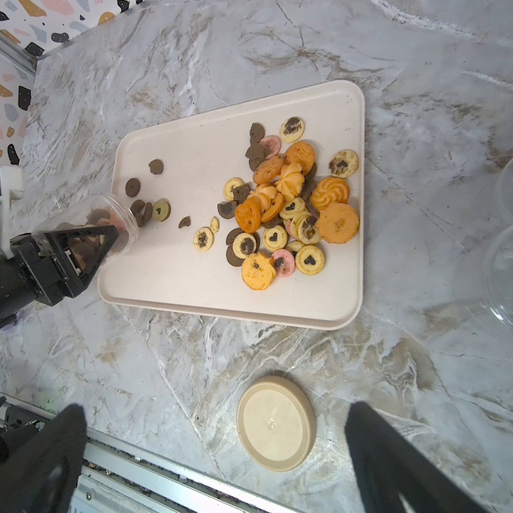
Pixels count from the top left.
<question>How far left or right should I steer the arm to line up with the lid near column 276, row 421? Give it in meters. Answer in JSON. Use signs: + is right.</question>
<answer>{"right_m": 0.060}</answer>
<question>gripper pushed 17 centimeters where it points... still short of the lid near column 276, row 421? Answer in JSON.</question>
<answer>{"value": false}</answer>
